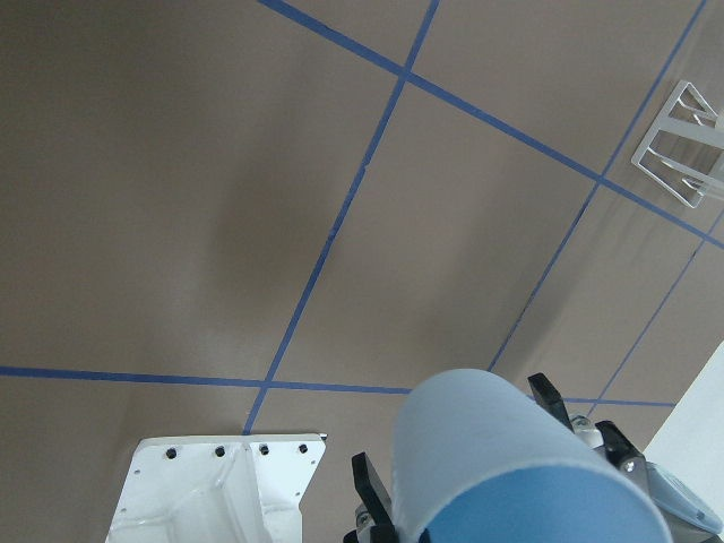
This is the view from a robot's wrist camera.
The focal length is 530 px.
Relative to the camera, the surface at (274, 231) sits at a depth of 0.556 m.
The distance between the lens and the surface at (130, 439) is 0.592 m.
Seen from the camera, the surface at (372, 277) lies at a depth of 0.653 m.
Looking at the surface at (197, 82) and the surface at (706, 201), the one further back is the surface at (706, 201).
The camera is separated from the surface at (578, 187) by 0.760 m.
From the viewpoint of this photo, the surface at (556, 191) is 0.741 m away.
